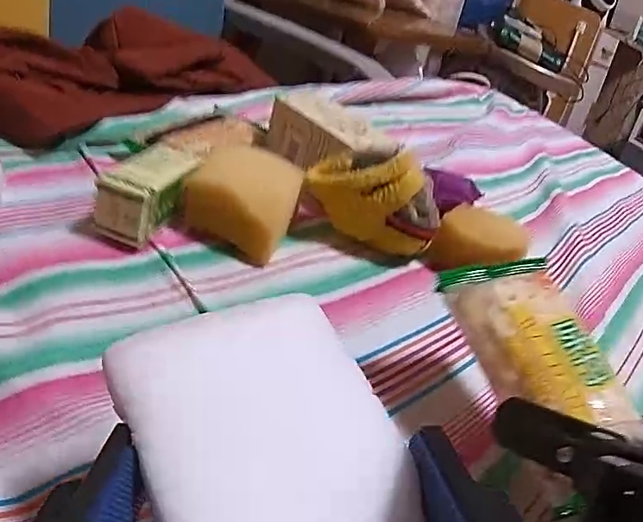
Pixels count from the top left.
In camera coordinates, the point at (19, 481) has a depth of 0.147 meters.
From the viewpoint of this photo, the point at (438, 229) is 0.320 meters away.
Seen from the camera, the point at (617, 41) lies further off than the point at (129, 353) by about 1.965 meters.
Given the point at (305, 370) and the point at (62, 111), the farther one from the lens is the point at (62, 111).
Along the camera's viewing axis, the point at (374, 285) is 0.297 meters out.
Straight-line distance, the point at (617, 41) to the point at (62, 111): 2.545 meters.
